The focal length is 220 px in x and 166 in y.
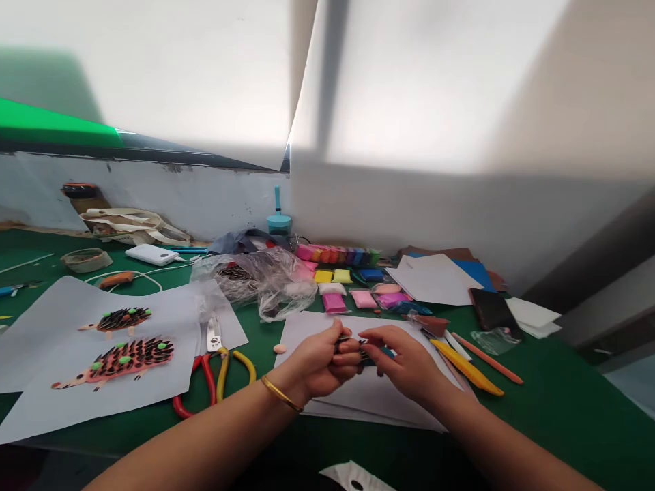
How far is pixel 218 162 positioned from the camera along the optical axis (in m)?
0.59

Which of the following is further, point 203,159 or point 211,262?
point 203,159

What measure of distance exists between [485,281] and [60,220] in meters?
1.49

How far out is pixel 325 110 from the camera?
20.17 inches

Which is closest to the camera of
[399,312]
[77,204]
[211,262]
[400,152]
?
[211,262]

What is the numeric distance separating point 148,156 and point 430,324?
906mm

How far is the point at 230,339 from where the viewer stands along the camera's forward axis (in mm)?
393

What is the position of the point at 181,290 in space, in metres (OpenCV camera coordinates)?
(-0.321, 0.132, 0.451)

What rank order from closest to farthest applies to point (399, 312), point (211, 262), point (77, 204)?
point (211, 262) < point (399, 312) < point (77, 204)

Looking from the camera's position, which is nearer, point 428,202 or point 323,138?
point 323,138

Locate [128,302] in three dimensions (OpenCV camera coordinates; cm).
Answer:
(-40.6, 15.6, 41.1)

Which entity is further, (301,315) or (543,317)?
(543,317)

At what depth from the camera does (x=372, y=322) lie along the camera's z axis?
0.47 m

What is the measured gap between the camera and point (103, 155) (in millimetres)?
585

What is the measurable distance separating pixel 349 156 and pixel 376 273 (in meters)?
0.43

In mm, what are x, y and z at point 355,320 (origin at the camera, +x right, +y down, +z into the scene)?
(60, 220, 478)

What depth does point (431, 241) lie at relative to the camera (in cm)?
72.9

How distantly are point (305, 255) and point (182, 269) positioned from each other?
0.37m

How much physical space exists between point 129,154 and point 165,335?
2.128 ft

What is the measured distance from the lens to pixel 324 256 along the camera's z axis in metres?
0.66

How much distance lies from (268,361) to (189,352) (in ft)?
0.45

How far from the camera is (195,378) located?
1.050 ft

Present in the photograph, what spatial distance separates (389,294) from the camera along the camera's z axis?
55.2 cm
